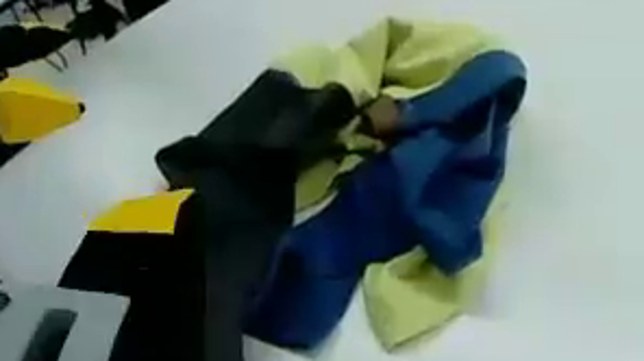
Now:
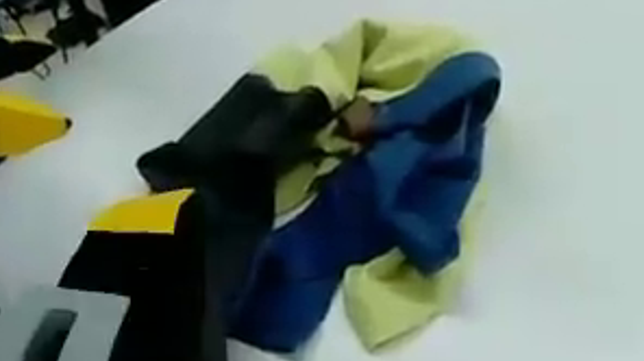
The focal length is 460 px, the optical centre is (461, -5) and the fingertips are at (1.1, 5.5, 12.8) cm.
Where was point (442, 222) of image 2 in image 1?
[466, 221]
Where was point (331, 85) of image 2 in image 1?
[355, 82]
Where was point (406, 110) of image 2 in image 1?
[431, 108]
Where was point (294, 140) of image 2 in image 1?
[317, 136]
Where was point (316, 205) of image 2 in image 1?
[337, 202]
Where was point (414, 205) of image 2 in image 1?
[438, 203]
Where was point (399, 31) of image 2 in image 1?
[424, 29]
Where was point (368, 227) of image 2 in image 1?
[391, 224]
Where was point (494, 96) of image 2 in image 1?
[520, 95]
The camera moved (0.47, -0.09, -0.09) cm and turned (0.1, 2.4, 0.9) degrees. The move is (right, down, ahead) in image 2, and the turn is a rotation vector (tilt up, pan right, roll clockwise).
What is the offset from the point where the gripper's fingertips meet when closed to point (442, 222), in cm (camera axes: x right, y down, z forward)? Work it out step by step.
In image 1: (466, 221)
Lens distortion: too large to triangulate
Depth ≈ 20.2 cm
Right of the camera ≈ -0.9 cm
Down from the camera ≈ 11.0 cm
From the fingertips = (right, down, depth) − fingertips = (-0.9, 11.0, 20.2) − (1.1, 5.5, 12.8) = (-2.0, 5.5, 7.4) cm
Is that point where the fingertips would close? no
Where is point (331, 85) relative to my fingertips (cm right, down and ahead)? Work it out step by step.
In image 1: (355, 82)
Lens distortion: small
With the camera's turn undone = (355, 82) rotated by (-0.1, -2.4, -0.9) degrees = (336, 86)
Shift in x = 336 − 331 = 5 px, too small to triangulate
Depth ≈ 29.3 cm
Right of the camera ≈ -8.6 cm
Down from the camera ≈ 6.0 cm
From the fingertips = (right, down, depth) − fingertips = (-8.6, 6.0, 29.3) − (1.1, 5.5, 12.8) = (-9.7, 0.5, 16.5) cm
Is that point where the fingertips would close? no
